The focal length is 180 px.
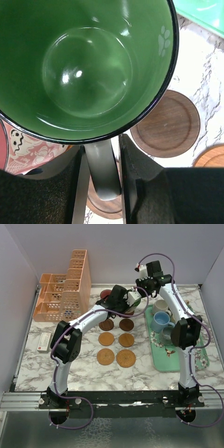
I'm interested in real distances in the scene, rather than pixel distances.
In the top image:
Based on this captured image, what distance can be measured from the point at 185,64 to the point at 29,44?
186 mm

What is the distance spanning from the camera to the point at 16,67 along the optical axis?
4.58 inches

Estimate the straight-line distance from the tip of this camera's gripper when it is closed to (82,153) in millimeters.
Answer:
51

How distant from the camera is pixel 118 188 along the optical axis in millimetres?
111

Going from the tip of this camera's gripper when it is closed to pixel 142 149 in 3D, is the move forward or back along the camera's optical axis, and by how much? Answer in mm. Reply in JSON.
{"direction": "forward", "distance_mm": 97}

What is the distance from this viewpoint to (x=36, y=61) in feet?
0.44

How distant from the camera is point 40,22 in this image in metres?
0.13

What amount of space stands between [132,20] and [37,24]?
0.07 metres

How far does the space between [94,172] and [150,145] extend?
15.0cm

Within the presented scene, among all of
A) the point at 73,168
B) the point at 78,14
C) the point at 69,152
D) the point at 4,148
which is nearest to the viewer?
the point at 73,168

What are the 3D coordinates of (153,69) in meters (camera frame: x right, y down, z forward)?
(0.025, -0.026, 0.110)

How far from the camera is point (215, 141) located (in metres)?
0.23

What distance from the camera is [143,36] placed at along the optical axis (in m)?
0.12

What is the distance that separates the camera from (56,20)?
0.439ft

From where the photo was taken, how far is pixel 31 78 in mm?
129

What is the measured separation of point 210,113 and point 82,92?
166 millimetres

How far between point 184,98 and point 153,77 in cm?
13.9

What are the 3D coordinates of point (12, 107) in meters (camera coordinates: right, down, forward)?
(-0.053, -0.003, 0.098)

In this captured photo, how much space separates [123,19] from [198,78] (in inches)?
5.77

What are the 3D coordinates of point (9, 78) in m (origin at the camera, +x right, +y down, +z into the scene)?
(-0.061, -0.019, 0.108)

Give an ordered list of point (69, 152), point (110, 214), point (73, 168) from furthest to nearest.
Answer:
point (110, 214), point (69, 152), point (73, 168)

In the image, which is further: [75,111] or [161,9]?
[75,111]

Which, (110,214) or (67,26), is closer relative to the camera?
(67,26)

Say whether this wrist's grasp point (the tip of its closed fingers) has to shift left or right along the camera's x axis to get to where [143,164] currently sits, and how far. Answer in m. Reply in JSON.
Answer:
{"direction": "right", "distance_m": 0.019}

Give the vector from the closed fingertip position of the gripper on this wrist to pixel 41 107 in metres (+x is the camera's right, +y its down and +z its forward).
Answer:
(-0.043, -0.023, -0.023)

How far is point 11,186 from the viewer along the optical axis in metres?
0.04
